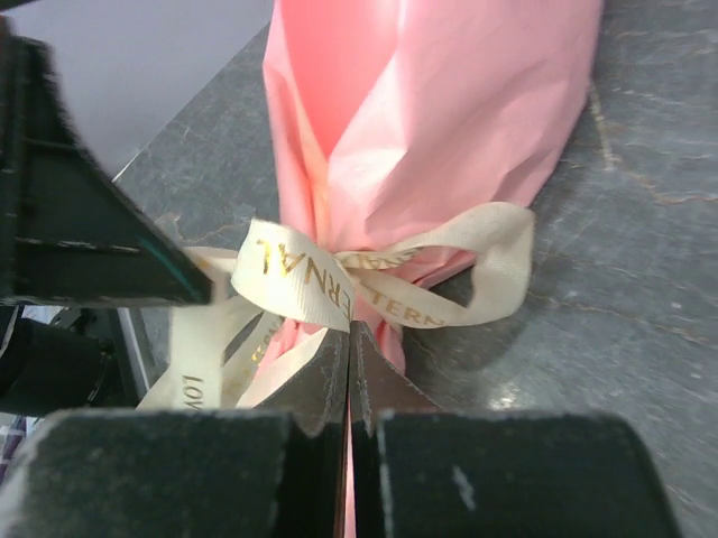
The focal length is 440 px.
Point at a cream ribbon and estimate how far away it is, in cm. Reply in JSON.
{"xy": [283, 277], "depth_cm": 14.6}
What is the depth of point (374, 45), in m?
0.20
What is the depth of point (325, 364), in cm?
10.3
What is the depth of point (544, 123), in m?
0.20
